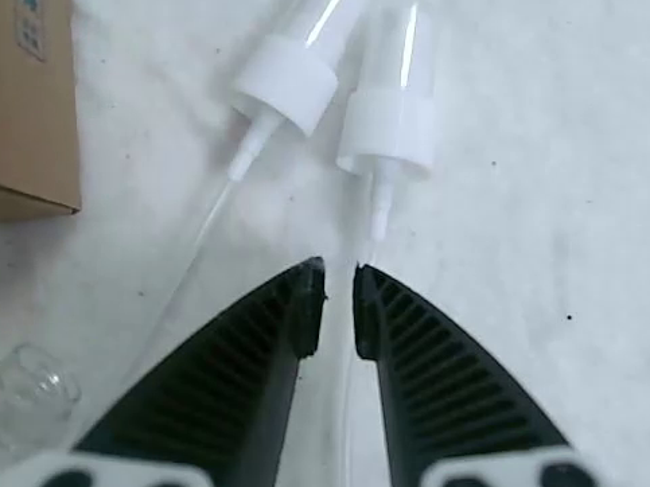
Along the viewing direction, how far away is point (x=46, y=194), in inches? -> The camera is 5.5 in from point (x=46, y=194).
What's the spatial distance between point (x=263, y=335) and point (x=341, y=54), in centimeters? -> Somewhere around 8.5 cm.
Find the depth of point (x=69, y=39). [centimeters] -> I'd say 16.1 cm.
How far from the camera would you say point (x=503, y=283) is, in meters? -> Its depth is about 0.155 m.
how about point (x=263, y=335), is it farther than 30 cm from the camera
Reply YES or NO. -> NO
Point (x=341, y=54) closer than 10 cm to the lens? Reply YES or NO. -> NO
